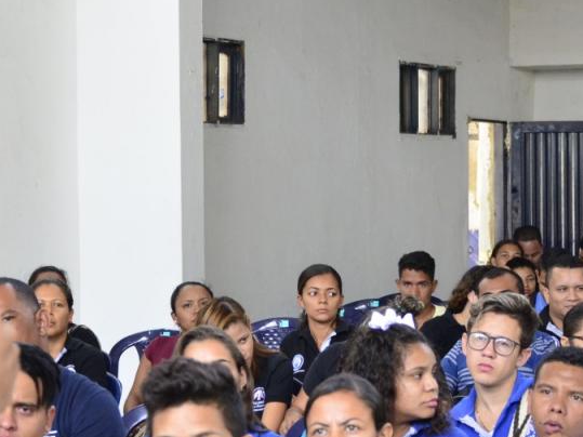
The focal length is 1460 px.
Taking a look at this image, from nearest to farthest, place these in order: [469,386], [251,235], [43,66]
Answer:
[469,386]
[43,66]
[251,235]

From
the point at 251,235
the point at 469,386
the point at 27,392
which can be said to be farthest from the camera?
the point at 251,235

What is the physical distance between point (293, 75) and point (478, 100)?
311 cm

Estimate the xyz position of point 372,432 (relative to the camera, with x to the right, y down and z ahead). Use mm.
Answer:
(161, 423, 2884)

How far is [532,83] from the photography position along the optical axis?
41.7 ft

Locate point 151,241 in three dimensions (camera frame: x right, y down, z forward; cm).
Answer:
(-68, 11, 706)

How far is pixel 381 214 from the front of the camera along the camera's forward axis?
395 inches

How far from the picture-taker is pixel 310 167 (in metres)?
9.05

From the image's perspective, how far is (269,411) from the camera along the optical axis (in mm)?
4895

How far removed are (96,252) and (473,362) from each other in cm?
330

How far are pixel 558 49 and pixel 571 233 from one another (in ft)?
4.95

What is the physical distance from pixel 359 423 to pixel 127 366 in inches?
175

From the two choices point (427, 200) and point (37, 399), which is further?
point (427, 200)

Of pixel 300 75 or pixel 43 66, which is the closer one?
pixel 43 66

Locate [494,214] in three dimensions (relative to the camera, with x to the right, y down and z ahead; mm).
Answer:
(1692, -31, 12183)

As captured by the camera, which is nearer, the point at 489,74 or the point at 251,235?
the point at 251,235

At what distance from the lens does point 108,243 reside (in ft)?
23.4

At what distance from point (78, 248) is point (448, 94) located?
15.3 ft

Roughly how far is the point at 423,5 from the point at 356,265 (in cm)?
216

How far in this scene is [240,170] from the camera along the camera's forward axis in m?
8.29

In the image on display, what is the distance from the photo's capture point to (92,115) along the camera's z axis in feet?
23.4

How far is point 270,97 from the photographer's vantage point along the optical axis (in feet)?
28.2

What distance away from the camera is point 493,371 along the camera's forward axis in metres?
4.20
